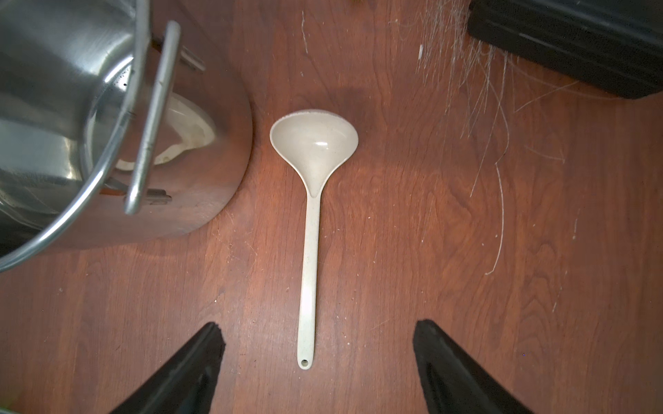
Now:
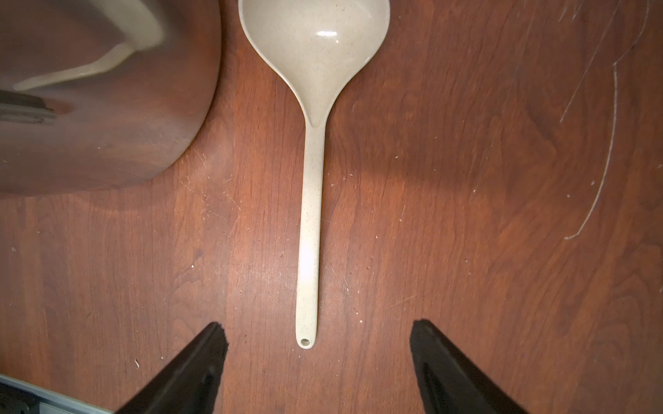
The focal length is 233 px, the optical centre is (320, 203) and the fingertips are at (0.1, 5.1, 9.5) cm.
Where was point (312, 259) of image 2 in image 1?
[310, 292]
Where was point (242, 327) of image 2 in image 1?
[253, 353]
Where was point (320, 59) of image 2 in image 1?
[317, 155]
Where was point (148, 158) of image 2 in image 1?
[190, 217]
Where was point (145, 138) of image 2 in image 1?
[190, 204]
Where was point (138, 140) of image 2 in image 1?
[184, 205]
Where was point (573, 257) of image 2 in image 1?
[492, 287]
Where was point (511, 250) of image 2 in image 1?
[451, 283]
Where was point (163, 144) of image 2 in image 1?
[203, 207]
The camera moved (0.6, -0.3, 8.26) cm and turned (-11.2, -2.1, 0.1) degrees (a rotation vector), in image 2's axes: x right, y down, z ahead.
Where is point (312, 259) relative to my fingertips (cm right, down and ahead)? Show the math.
In image 1: (310, 292)
Lens distortion: small, but non-square pixels can throw off triangulation
Estimated depth ≈ 19.9 cm
Right of the camera ≈ -0.8 cm
Down from the camera ≈ 4.5 cm
From the fingertips = (right, down, depth) - fingertips = (-0.8, 4.5, 19.9) - (0.1, 5.1, 9.5) = (-0.9, -0.6, 10.4) cm
Would the fingertips close on that exact spot? no
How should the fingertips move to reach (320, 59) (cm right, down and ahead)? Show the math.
In image 1: (317, 155)
Lens distortion: small, but non-square pixels can throw off triangulation
Estimated depth ≈ 17.6 cm
Right of the camera ≈ 0.0 cm
Down from the camera ≈ -10.1 cm
From the fingertips = (right, down, depth) - fingertips = (0.0, -10.1, 17.6) - (0.1, 5.1, 9.5) = (-0.1, -15.2, 8.1) cm
Would the fingertips close on that exact spot? no
